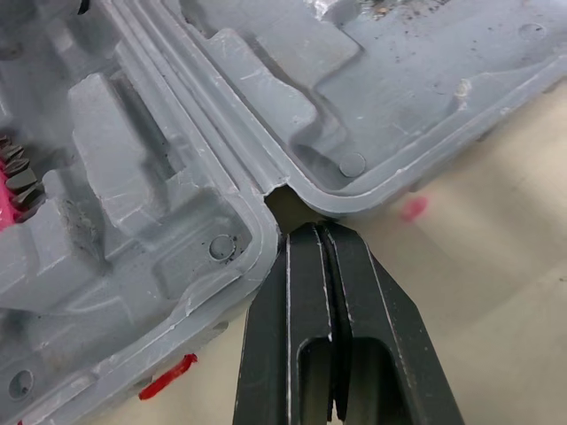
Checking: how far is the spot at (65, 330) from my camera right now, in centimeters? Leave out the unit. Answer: 10.7
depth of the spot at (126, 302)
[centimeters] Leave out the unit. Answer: 10.4
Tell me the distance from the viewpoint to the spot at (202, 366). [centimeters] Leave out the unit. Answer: 9.7
